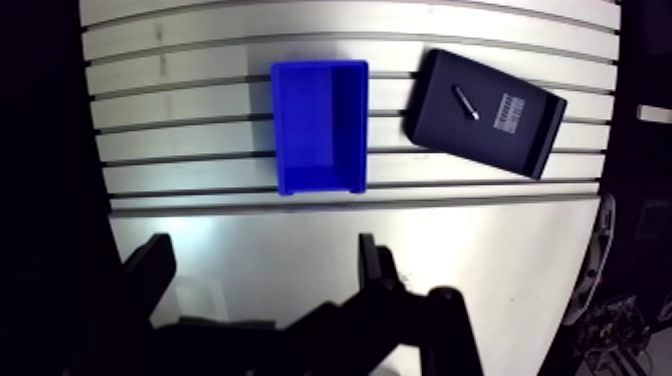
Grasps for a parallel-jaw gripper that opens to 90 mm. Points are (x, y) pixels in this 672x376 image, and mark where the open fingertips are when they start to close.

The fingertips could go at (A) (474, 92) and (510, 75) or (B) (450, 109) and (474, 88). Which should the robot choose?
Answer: B

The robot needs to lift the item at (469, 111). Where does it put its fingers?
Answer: [[454, 109], [475, 95]]

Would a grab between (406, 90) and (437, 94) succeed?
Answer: Yes

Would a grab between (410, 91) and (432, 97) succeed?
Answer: Yes

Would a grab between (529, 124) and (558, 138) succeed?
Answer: Yes

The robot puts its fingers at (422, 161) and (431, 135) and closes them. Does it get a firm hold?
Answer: No

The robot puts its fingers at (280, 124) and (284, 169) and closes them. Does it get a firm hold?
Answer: No

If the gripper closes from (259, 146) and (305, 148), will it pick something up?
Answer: Yes

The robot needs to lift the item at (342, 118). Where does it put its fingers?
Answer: [[332, 147], [383, 101]]

